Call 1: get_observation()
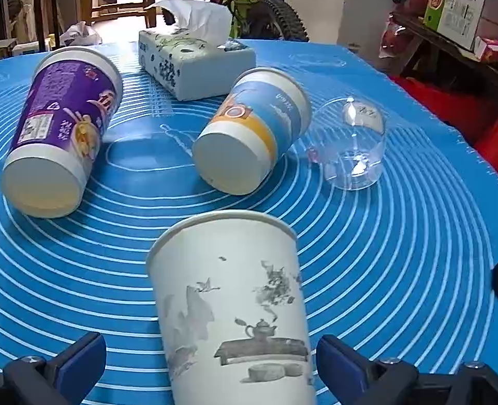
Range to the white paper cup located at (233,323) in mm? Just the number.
119
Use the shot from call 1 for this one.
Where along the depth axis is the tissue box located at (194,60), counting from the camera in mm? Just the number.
342
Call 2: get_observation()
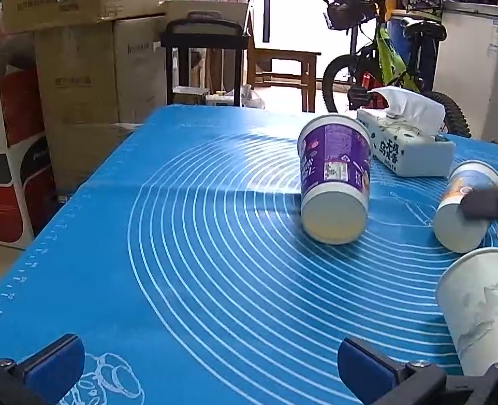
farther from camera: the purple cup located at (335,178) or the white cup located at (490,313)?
purple cup
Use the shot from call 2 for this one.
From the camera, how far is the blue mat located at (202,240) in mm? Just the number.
304
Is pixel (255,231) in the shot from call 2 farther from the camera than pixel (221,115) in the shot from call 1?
yep
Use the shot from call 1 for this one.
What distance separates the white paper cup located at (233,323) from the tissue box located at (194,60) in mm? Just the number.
285
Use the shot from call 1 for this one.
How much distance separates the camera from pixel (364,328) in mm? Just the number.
185
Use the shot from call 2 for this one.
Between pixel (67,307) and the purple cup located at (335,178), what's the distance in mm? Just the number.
216
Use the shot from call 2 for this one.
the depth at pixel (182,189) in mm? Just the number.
377
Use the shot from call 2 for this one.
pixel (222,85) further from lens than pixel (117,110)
yep
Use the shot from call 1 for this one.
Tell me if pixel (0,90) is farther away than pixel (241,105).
yep
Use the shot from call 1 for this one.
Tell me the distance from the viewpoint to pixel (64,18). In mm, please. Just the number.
1578
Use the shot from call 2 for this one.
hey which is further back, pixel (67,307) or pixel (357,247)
pixel (357,247)
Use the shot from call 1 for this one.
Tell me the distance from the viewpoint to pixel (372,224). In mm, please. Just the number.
252
